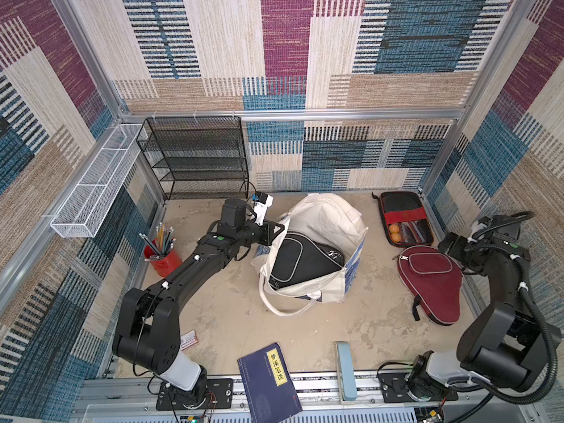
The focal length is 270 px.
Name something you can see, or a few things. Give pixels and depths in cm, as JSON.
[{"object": "small red white card", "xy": [192, 339], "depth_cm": 83.5}, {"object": "white wire mesh basket", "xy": [85, 211], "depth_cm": 72.0}, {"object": "black wire mesh shelf", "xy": [188, 158], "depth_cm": 111.3}, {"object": "dark blue book", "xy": [271, 393], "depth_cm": 74.1}]
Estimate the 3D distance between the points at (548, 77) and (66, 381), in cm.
143.7
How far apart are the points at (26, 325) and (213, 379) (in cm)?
45.7
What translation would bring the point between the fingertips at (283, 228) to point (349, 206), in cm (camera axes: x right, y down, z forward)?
20.4, -6.8, 0.7
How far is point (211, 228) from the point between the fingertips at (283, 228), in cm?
23.9
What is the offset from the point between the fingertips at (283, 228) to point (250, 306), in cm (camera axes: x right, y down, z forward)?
-11.0, 26.2, 6.6
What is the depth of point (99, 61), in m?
0.82
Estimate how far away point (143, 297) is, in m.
0.46
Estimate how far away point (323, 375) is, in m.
0.79
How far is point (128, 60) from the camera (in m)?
0.82
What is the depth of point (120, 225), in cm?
96.0
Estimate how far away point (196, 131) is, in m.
1.03
